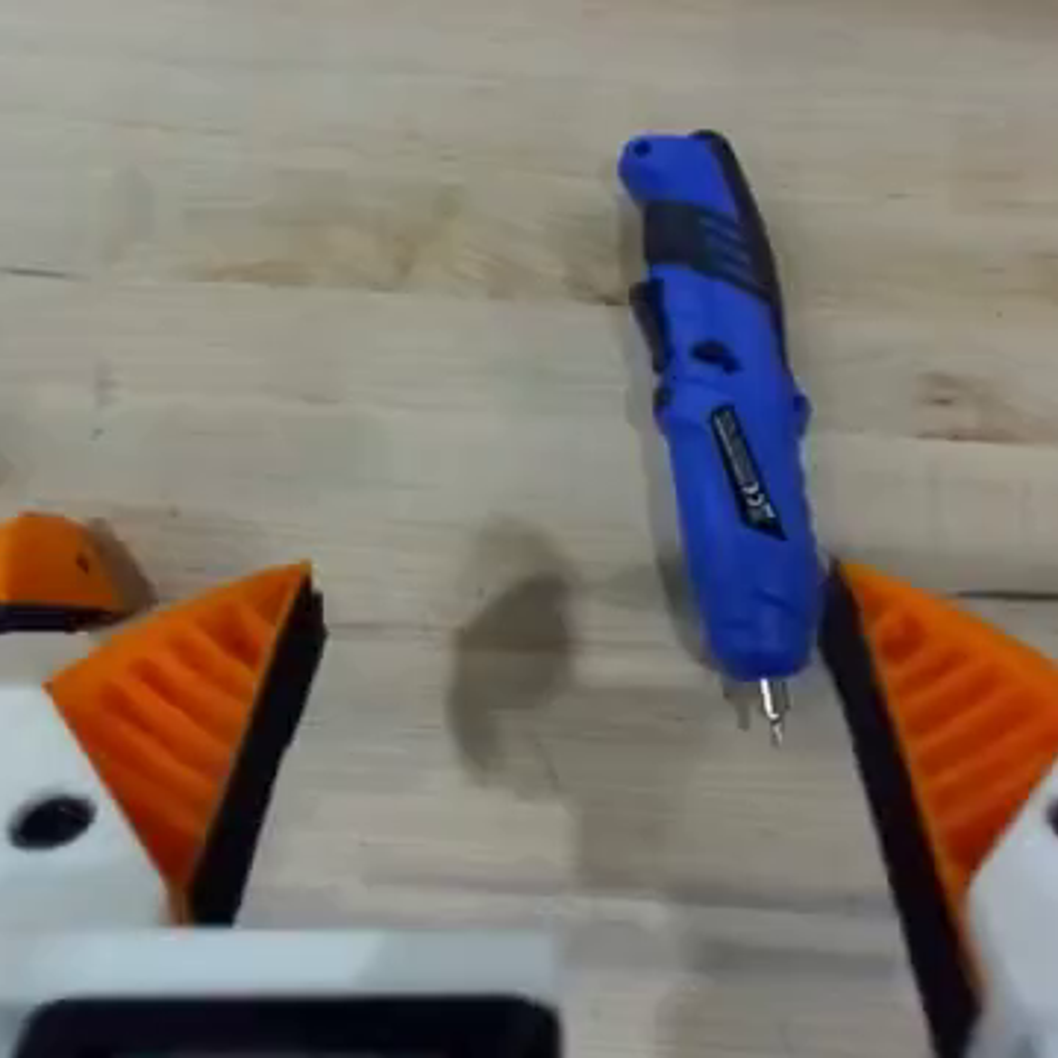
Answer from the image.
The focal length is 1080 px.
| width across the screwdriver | 5.1 cm |
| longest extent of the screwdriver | 20.1 cm |
